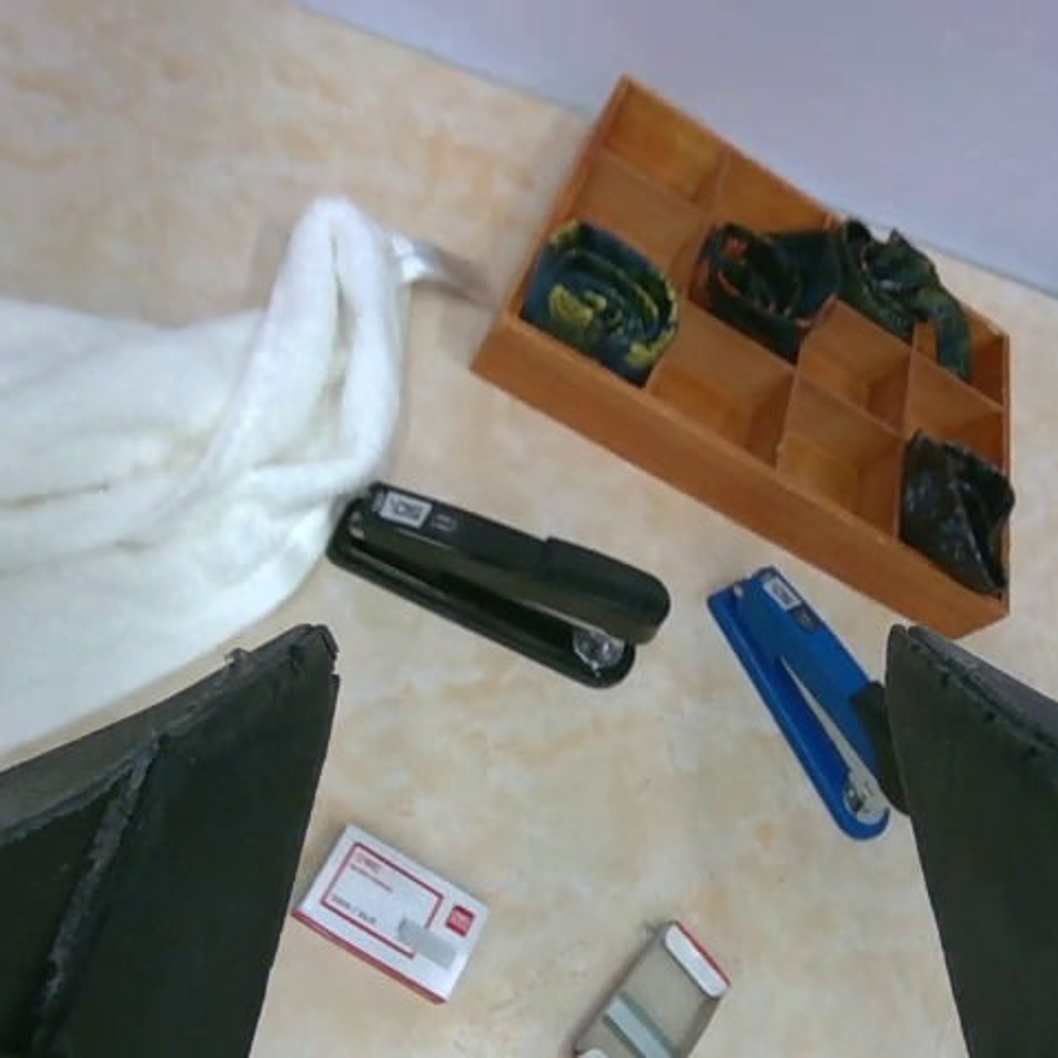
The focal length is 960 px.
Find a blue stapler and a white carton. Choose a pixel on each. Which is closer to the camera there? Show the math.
Blue stapler: pixel (810, 682), depth ≈ 49.3 cm
White carton: pixel (382, 904), depth ≈ 36.5 cm
Depths: 36.5 < 49.3
Answer: white carton
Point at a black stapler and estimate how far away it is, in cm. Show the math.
Position in the image: (556, 600)
Edge pixels: (346, 508), (645, 641)
Span in the image = √((645 - 346)² + (641 - 508)²) = 327 px
Actual span ≈ 14.5 cm
Distance = focal length × actual span / span in the image = 960 × 14.5 / 327 = 42.6 cm
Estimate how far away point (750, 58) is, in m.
0.676
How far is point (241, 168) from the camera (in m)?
0.509
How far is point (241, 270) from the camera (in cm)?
48.0
